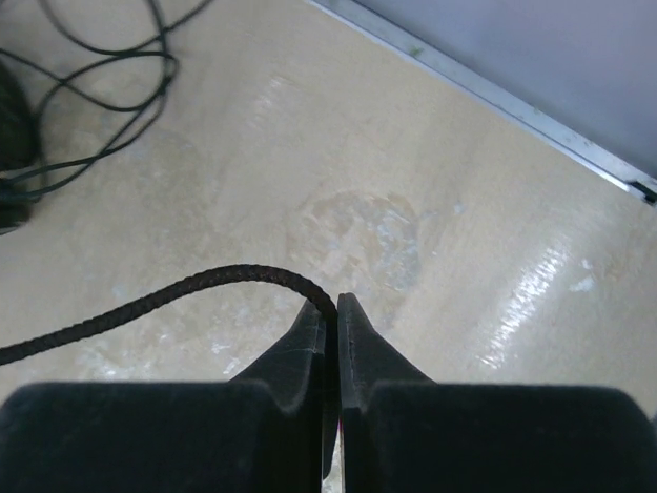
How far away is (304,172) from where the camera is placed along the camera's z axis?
27.9cm

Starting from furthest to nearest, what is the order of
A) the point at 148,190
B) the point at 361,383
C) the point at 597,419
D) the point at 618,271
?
the point at 148,190 > the point at 618,271 > the point at 361,383 > the point at 597,419

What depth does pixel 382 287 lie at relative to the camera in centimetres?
27.8

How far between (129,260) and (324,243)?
129 mm

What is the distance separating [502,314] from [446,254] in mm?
50

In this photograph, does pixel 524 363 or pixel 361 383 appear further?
pixel 524 363

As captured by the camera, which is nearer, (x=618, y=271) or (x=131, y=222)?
(x=618, y=271)

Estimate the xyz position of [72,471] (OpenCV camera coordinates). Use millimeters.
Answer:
(-17, 15, 30)

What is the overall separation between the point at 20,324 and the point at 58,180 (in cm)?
10.4

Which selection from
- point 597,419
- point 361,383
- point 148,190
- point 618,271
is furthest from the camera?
point 148,190

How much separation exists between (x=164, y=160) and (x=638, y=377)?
1.042ft

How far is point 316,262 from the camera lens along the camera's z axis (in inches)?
11.12

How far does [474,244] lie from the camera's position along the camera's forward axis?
0.269 m

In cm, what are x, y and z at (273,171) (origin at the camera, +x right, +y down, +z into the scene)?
(-3.3, -4.6, 28.1)

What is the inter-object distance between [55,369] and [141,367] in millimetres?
65

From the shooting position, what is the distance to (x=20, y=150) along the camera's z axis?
0.890 feet

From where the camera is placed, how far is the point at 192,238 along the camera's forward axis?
11.50 inches

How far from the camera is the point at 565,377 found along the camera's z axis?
0.266 metres

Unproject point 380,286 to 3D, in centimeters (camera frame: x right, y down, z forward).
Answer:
(3.2, 2.4, 27.8)

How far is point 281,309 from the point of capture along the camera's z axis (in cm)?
28.9

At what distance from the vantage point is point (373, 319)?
28.0 cm

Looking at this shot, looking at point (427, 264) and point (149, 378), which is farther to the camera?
point (149, 378)

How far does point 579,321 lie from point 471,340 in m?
0.064
